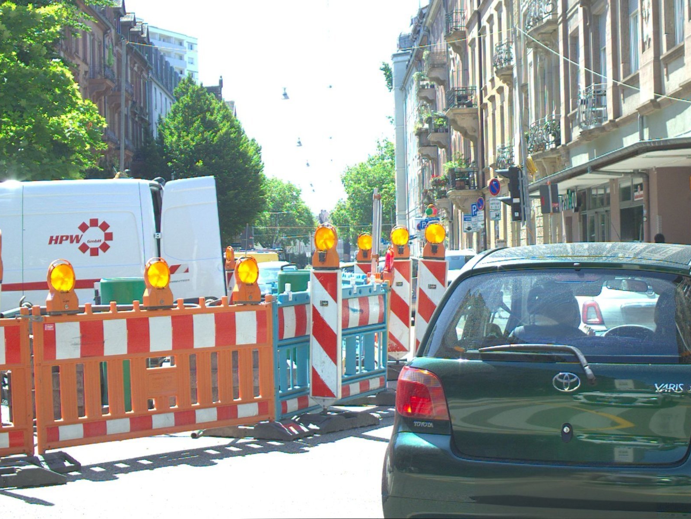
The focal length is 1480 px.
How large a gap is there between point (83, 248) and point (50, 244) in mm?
485

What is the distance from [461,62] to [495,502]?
7474 centimetres

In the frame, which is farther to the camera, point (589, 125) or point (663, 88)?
point (589, 125)

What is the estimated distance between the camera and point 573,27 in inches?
1580

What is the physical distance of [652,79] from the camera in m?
30.7

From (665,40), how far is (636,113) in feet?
11.6

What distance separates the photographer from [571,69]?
42.3 meters

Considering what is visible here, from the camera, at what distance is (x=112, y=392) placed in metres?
12.9

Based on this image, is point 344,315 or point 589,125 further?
point 589,125

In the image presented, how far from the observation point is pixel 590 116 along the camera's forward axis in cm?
3876

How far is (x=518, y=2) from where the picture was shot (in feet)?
174

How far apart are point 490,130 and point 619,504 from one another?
2289 inches

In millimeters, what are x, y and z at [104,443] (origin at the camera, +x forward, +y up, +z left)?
(11156, -1369, 1812)

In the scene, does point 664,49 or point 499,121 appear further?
point 499,121

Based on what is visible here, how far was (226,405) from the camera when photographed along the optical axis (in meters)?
11.3

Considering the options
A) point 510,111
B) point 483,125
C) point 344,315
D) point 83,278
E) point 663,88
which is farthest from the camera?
point 483,125

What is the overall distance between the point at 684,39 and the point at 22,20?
1294 centimetres

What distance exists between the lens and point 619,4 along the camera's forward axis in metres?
33.3

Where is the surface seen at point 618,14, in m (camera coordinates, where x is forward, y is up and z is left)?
(35.39, 5.82, -6.54)

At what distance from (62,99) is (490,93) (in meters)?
36.0

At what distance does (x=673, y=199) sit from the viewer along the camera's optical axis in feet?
93.8

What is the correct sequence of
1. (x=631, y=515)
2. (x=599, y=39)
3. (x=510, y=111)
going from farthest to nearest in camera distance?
(x=510, y=111), (x=599, y=39), (x=631, y=515)

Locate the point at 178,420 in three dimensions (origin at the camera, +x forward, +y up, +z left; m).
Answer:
(10.89, -1.17, 1.23)
